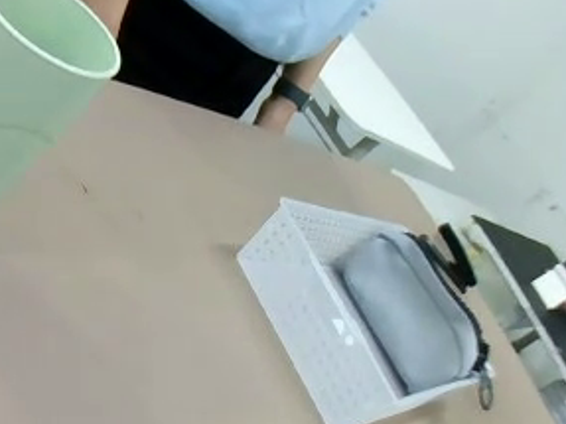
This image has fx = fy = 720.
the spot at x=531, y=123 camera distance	3.7 meters.
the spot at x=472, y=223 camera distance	2.0 meters.
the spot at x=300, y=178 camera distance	0.9 meters.
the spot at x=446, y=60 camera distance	3.3 meters.
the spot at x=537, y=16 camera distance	3.3 meters.
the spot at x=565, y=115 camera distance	3.6 meters.
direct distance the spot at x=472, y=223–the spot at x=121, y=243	1.6 meters.
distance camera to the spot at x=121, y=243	0.6 meters.
